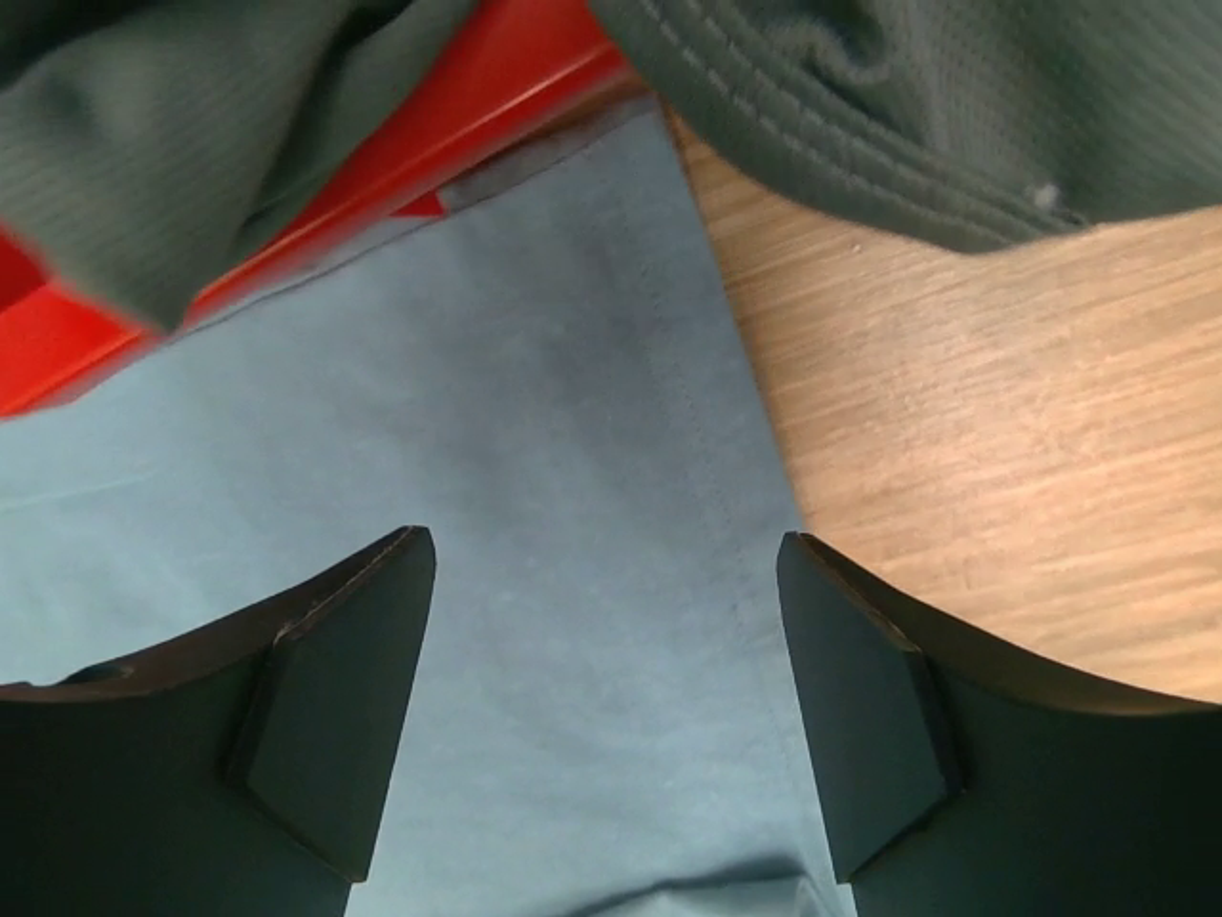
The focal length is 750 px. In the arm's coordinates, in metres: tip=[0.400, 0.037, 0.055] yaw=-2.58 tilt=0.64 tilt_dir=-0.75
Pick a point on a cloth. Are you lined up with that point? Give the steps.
Cloth: pixel (516, 377)
Where the gripper would land if lowered vertically: (631, 493)
Offset right in the picture ≈ -0.027 m
Offset up in the picture ≈ 0.028 m
Picture right, in the arm's axes = (cos(yaw), sin(yaw)) = (cos(-2.58), sin(-2.58)) = (-0.846, -0.533)
Picture up, in the arm's axes = (-sin(yaw), cos(yaw)) = (0.533, -0.846)
Move = offset right × picture right + offset up × picture up = -0.027 × (-0.846, -0.533) + 0.028 × (0.533, -0.846) = (0.038, -0.009) m
New position = tip + move = (0.400, 0.037) + (0.038, -0.009) = (0.438, 0.028) m
Length of the move = √(0.038² + (-0.009)²) = 0.039 m
Lined up (within 0.02 m)? 0.039 ≥ 0.02, so no
